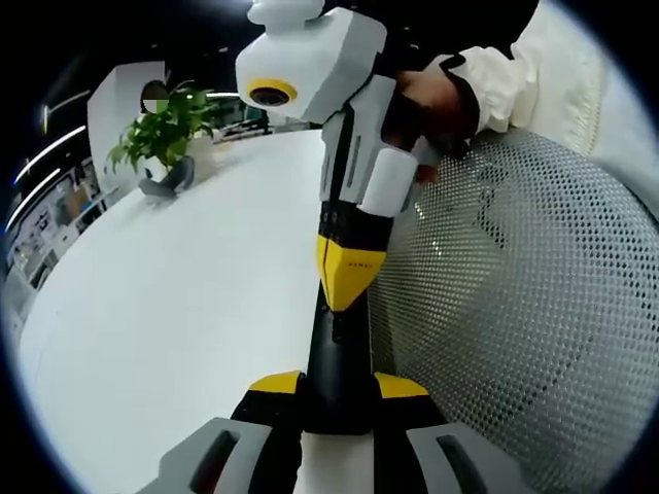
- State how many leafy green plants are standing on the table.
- There is one leafy green plant on the table.
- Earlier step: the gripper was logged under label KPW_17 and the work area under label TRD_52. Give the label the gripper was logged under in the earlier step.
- KPW_17
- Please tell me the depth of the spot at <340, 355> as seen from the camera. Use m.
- 0.107 m
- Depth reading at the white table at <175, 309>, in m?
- 0.160 m
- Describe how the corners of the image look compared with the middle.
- The corners are dark, while the middle is bright.
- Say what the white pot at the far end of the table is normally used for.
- Holding a plant
